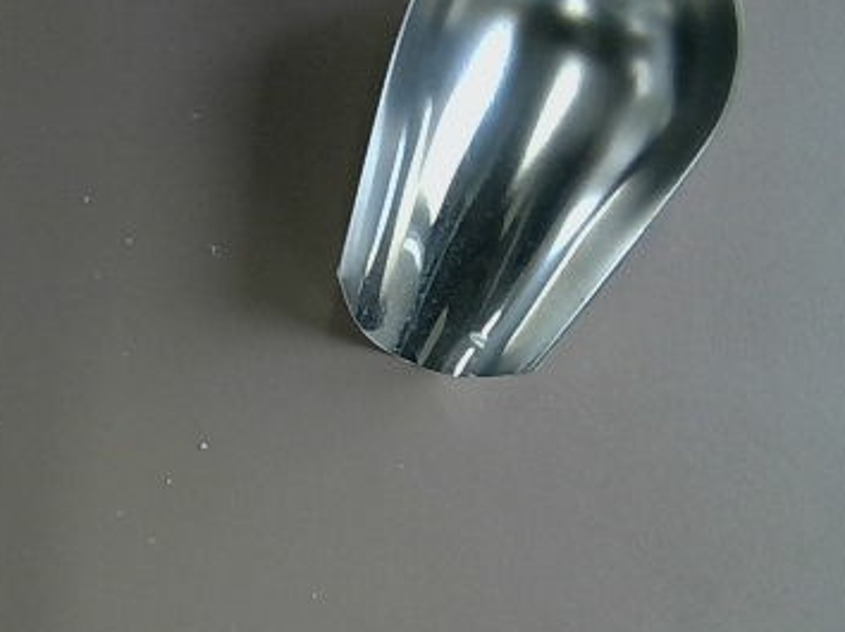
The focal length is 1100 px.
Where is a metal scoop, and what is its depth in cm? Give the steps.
Position in the image: (562, 67)
Opposite edges: (390, 70), (687, 169)
Size in pixels = √((687 − 390)² + (169 − 70)²) = 313 px
True size ≈ 9.3 cm
Depth = focal length × true size ÷ size in pixels = 1100 × 9.3 ÷ 313 = 32.7 cm
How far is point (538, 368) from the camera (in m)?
0.36
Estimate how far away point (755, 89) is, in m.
0.36
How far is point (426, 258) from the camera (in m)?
0.35
